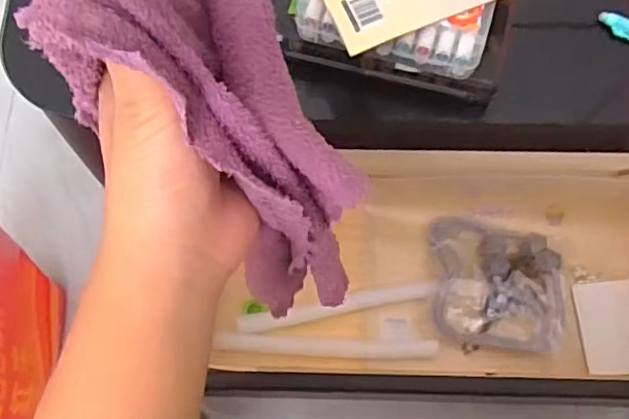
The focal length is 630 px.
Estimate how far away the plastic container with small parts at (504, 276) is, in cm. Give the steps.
Endpoints: (431, 301), (564, 301)
Physical size ≈ 14.7 cm
Size in pixels = 564 − 431 = 133 px
Distance = focal length × physical size ÷ size in pixels = 630 × 14.7 ÷ 133 = 69.6 cm
